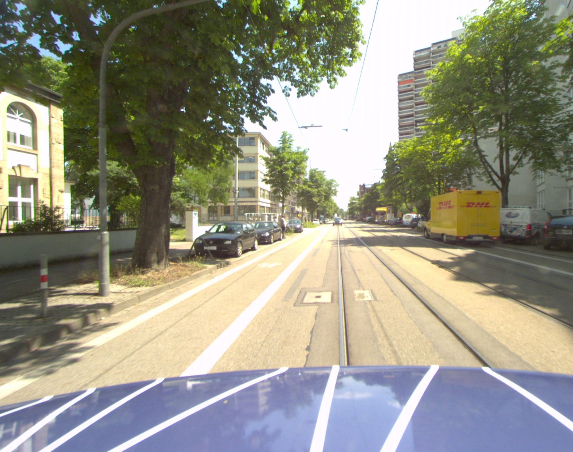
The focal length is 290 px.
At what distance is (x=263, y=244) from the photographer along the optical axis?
19190mm

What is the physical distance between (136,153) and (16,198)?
12168mm

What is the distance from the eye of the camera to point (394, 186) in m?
49.2

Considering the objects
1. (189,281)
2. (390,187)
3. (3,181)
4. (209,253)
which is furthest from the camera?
(390,187)

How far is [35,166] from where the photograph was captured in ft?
55.1

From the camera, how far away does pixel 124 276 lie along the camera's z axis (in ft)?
26.4

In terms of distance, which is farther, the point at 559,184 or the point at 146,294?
the point at 559,184

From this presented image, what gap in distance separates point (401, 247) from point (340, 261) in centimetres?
527

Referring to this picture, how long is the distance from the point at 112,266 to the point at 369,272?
8.41m

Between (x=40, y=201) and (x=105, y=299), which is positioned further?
(x=40, y=201)

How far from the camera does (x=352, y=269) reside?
9.12 m

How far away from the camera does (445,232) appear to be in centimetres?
1478

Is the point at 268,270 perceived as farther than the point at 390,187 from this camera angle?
No

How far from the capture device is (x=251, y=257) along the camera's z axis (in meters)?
13.6

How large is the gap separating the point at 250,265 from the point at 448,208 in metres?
10.7

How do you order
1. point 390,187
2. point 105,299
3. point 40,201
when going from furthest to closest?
point 390,187 > point 40,201 > point 105,299

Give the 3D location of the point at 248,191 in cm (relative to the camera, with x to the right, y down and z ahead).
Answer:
(-878, -903, 7863)

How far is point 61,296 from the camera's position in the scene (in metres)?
6.92

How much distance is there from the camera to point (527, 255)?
1082 cm

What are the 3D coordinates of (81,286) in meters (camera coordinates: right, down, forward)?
(-4.45, 1.34, 7.50)

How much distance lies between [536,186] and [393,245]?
96.0 ft

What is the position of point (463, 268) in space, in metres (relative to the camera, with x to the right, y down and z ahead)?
(5.61, 1.34, 8.40)

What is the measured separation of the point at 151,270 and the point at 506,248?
50.1 feet
